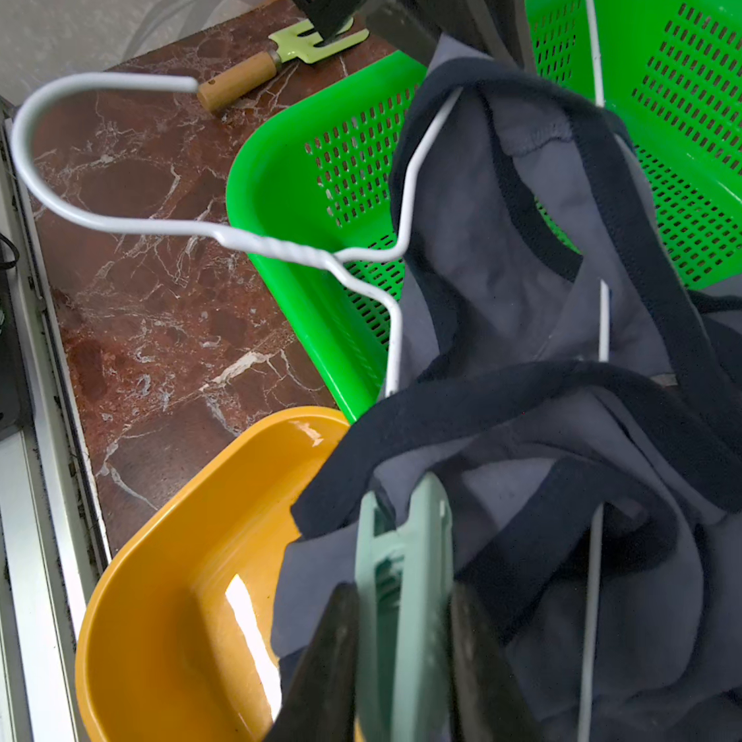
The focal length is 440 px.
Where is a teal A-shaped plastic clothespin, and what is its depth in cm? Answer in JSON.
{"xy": [403, 556], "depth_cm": 9.2}
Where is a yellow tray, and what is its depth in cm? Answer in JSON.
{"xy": [174, 657], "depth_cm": 23.4}
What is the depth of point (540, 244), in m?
0.22
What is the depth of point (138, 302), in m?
0.35
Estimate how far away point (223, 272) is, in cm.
35.6
